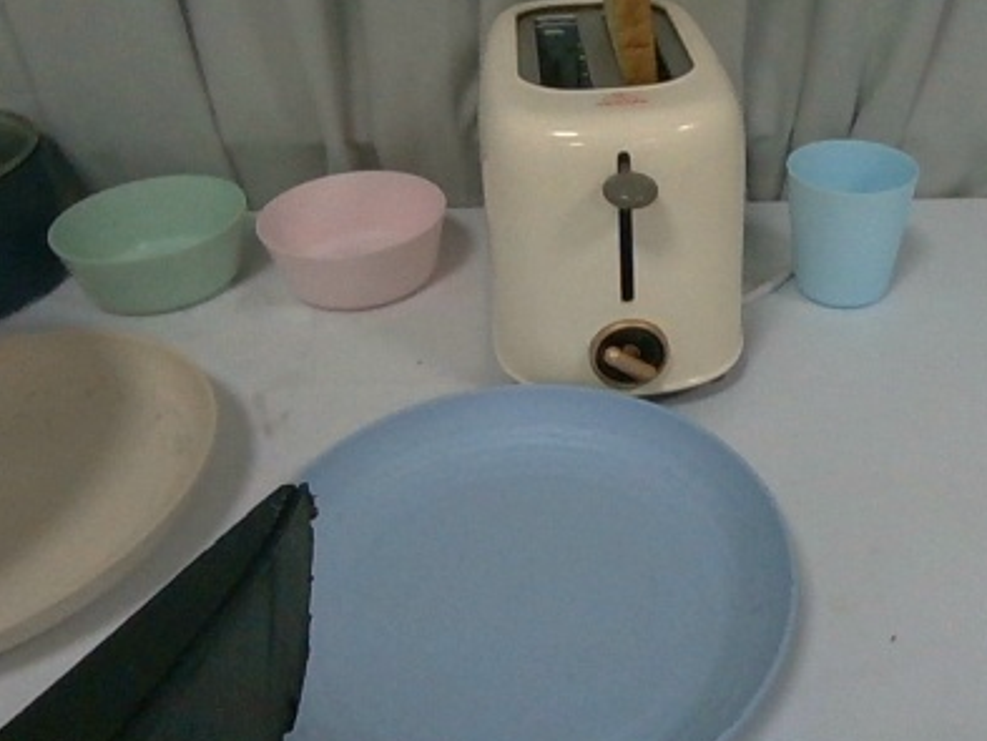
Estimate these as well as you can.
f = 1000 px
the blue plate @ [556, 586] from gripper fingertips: 0.338 meters.
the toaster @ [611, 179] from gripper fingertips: 0.350 meters.
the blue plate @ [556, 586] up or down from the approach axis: Down.
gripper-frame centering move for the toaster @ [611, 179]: Left: 0.004 meters, then down: 0.120 meters.
